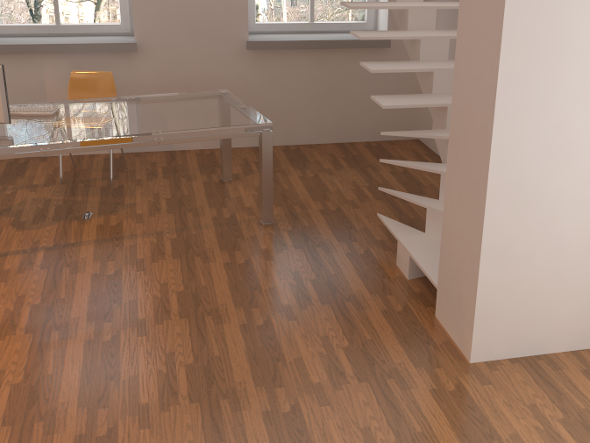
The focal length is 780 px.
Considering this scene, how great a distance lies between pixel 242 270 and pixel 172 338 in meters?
0.87

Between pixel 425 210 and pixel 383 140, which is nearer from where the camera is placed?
pixel 425 210

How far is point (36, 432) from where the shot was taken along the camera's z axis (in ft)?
11.2

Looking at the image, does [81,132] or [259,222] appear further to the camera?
[259,222]

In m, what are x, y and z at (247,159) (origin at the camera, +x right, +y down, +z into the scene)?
(-0.42, -0.56, 7.02)

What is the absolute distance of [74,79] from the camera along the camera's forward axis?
644 cm

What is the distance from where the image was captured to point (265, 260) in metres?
5.02

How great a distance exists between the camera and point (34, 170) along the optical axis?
6.69 meters

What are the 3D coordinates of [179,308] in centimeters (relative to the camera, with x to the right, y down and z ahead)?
(-65, 49, 443)

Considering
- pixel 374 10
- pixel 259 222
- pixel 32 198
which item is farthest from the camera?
pixel 374 10

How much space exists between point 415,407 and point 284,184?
10.3ft

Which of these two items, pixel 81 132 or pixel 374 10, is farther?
pixel 374 10

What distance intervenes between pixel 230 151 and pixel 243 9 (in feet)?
4.62

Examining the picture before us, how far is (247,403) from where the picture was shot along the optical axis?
359 centimetres

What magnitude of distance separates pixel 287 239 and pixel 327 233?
0.29 m

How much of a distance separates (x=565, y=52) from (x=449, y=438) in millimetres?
1764

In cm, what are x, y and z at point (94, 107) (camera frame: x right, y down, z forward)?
(-143, -82, 566)

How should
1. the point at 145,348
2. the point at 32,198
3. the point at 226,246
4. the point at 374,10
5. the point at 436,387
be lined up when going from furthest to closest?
1. the point at 374,10
2. the point at 32,198
3. the point at 226,246
4. the point at 145,348
5. the point at 436,387

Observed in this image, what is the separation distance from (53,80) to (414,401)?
4.65 meters

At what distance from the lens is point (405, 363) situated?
12.8 feet

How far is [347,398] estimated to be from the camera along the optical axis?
3.61 m

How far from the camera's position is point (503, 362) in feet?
12.8

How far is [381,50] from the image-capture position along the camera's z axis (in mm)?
7267
